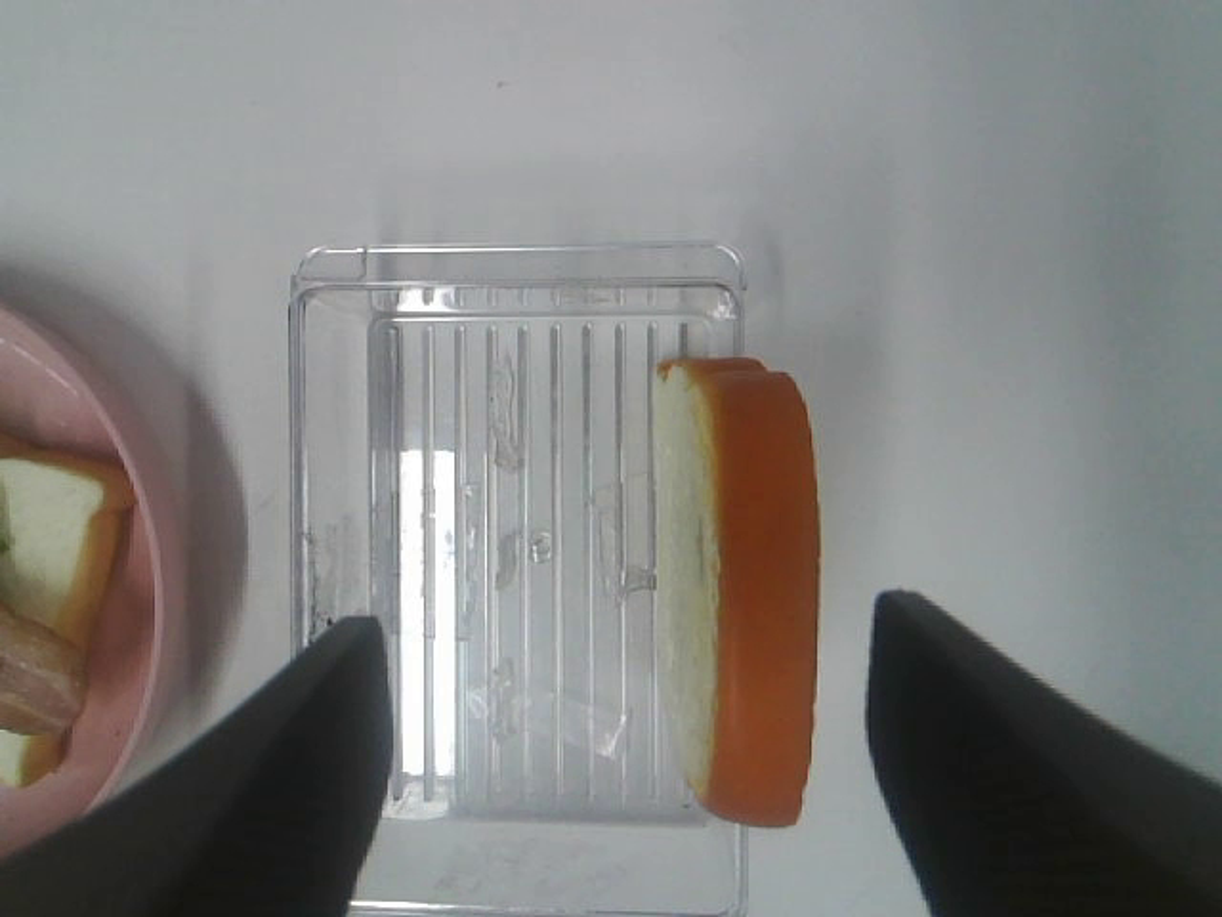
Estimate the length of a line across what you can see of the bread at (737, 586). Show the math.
Actual span ≈ 9.6 cm
Endpoints: (732, 360), (744, 823)
Span in the image = √((744 - 732)² + (823 - 360)²) = 463 px
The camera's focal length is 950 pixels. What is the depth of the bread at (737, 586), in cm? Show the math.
Distance = focal length × actual span / span in the image = 950 × 9.6 / 463 = 19.7 cm
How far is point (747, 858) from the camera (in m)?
0.318
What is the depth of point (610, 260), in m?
0.313
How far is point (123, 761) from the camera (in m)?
0.303
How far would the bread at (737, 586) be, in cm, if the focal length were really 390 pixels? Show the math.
Distance = focal length × actual span / span in the image = 390 × 9.6 / 463 = 8.1 cm
